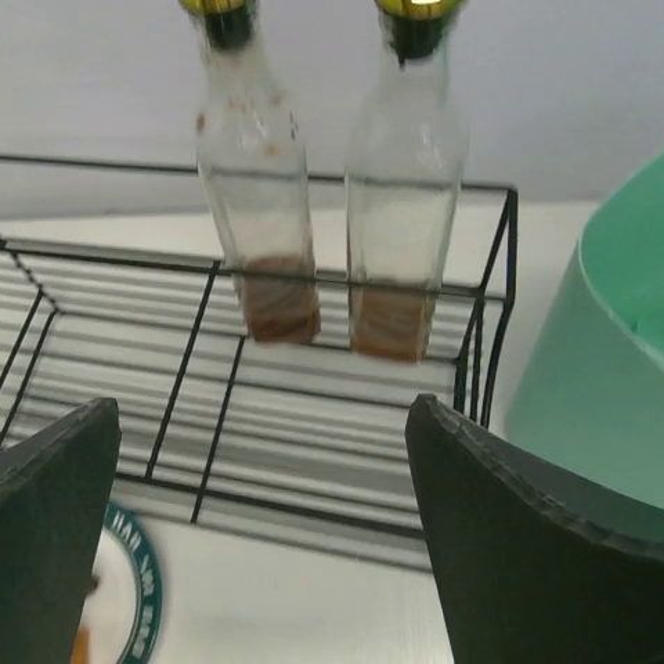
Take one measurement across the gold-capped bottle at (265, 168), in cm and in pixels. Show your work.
True size ≈ 5.1 cm
Opposite edges: (201, 175), (305, 165)
Size in pixels = sqrt((305 - 201)^2 + (175 - 165)^2) = 104 px
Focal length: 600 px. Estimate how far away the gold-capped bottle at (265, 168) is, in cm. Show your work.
Distance from the camera = focal length * true size / size in pixels = 600 * 5.1 / 104 = 29.4 cm
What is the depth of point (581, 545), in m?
0.068
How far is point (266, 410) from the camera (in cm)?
56.9
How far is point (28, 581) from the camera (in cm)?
9.4
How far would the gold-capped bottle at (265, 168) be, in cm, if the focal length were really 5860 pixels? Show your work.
Distance from the camera = focal length * true size / size in pixels = 5860 * 5.1 / 104 = 287.4 cm
